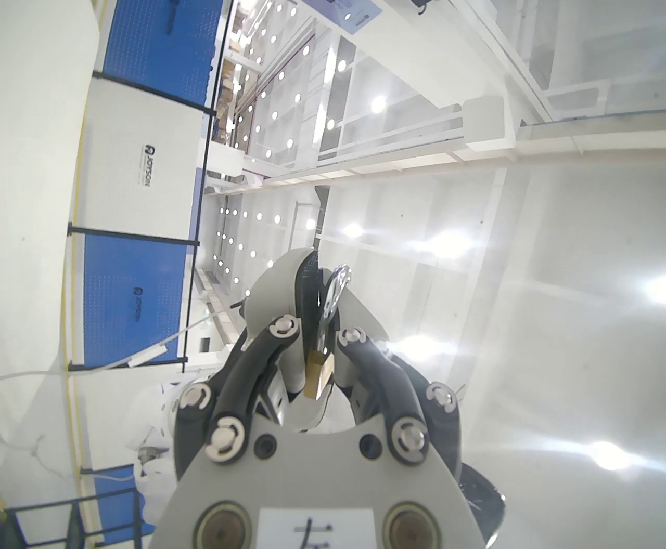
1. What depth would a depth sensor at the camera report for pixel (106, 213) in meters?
The camera is 2.37 m from pixel (106, 213).
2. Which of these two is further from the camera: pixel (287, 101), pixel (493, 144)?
It would be pixel (287, 101).
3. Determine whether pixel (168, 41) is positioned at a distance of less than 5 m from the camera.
yes
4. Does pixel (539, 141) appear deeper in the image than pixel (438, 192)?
no
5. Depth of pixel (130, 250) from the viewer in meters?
Somewhere near 2.55 m.
